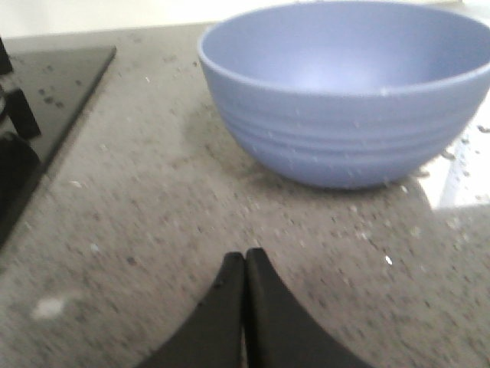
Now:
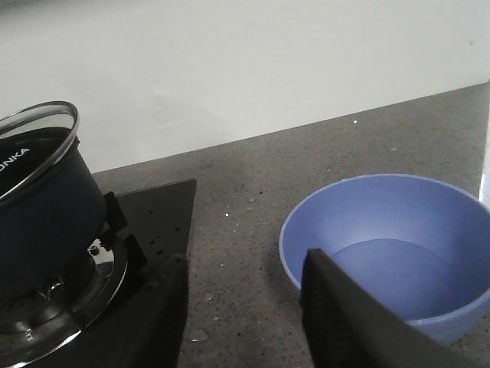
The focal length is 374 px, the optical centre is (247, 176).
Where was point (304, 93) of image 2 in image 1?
out of view
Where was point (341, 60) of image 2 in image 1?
out of view
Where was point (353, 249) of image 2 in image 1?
hidden
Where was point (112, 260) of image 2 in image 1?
out of view
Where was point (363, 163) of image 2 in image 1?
hidden
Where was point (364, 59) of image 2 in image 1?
out of view
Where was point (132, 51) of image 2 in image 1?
out of view
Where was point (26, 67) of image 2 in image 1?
out of view
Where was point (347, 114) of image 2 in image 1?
hidden
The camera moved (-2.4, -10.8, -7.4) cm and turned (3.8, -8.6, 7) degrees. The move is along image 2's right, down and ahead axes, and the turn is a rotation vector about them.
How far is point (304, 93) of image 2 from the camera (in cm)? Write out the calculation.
Same point in image 1: out of view, so can't triangulate
Depth ≈ 60.3 cm
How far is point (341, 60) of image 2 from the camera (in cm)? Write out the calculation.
Same point in image 1: out of view, so can't triangulate
Depth ≈ 58.3 cm
